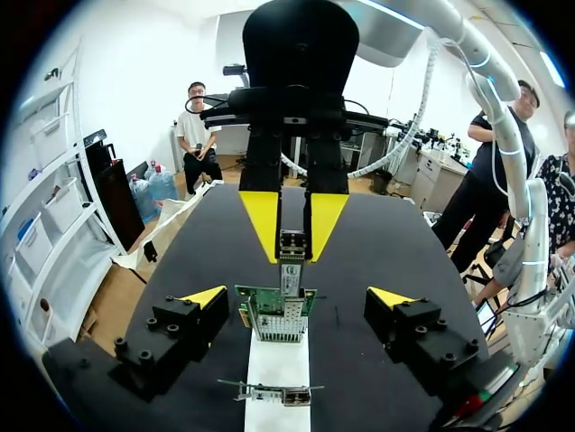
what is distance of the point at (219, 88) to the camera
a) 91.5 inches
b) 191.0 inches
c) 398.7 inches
a

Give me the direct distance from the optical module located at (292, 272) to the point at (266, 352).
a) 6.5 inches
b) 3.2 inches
a

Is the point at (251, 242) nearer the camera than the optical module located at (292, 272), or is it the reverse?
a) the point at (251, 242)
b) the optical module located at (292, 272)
b

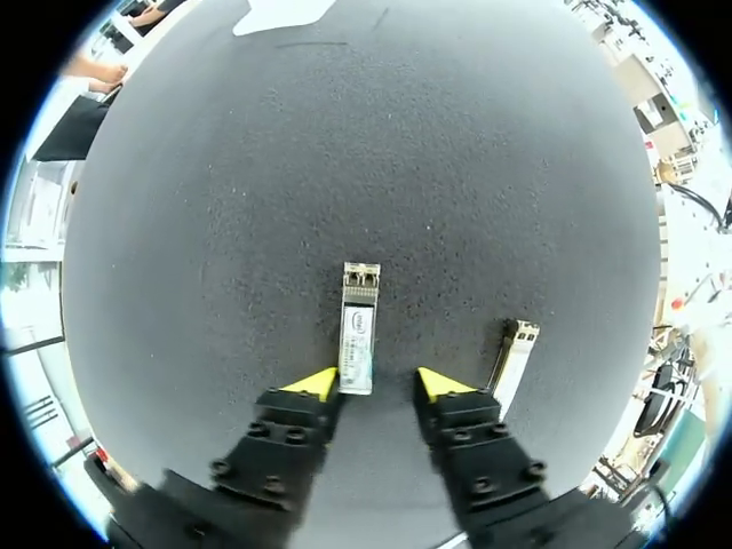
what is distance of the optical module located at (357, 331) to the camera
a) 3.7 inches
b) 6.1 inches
a

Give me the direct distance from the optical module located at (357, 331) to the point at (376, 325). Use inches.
0.4 inches

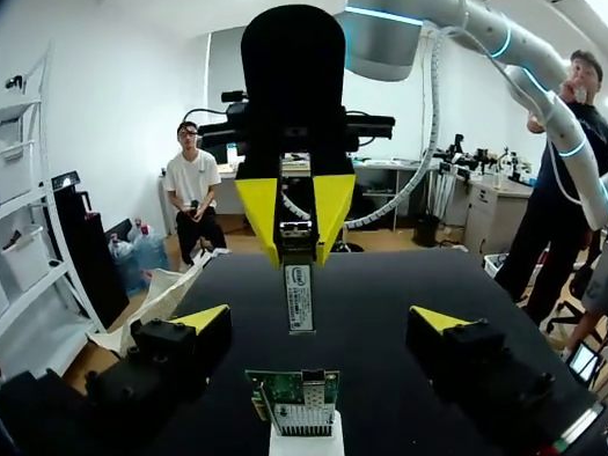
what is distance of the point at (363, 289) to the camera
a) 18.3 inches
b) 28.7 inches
a

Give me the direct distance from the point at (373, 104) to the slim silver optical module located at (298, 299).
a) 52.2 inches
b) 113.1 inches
b

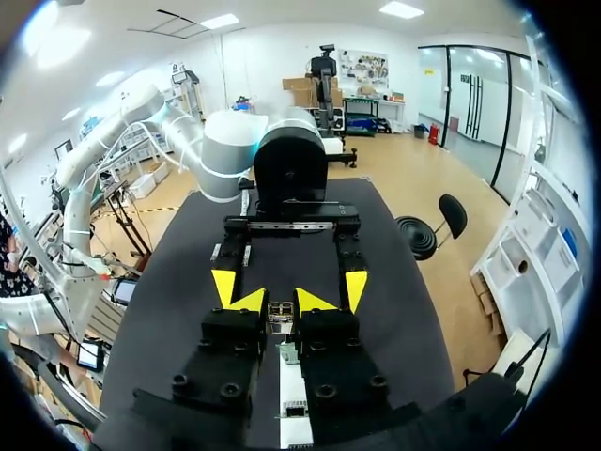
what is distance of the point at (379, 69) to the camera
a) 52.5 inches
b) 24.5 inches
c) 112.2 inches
c

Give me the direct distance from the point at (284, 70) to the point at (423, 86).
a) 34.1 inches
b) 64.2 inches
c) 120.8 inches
c

